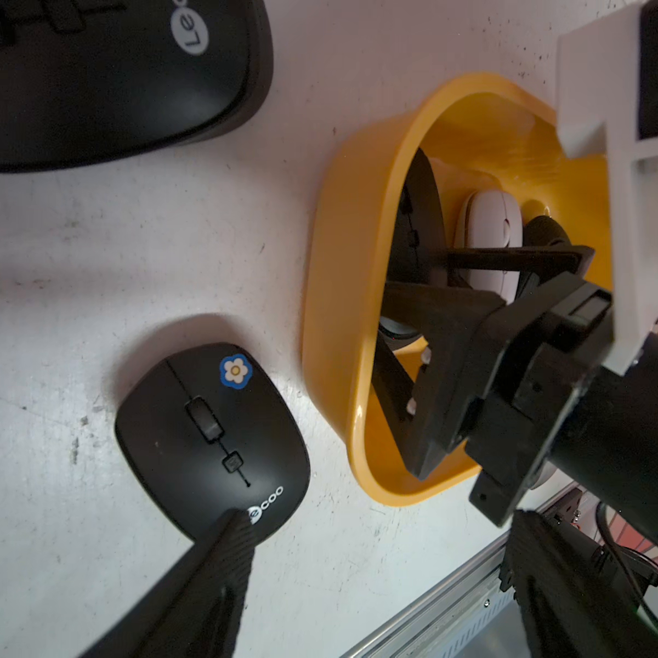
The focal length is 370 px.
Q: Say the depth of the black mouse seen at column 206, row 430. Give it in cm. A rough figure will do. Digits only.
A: 14
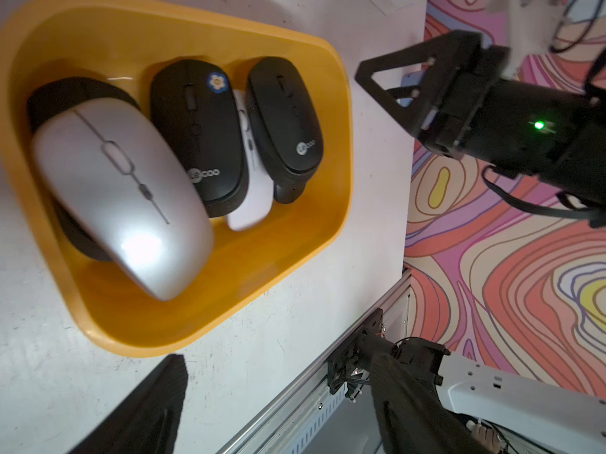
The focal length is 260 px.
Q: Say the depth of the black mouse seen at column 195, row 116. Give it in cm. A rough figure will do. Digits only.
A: 16
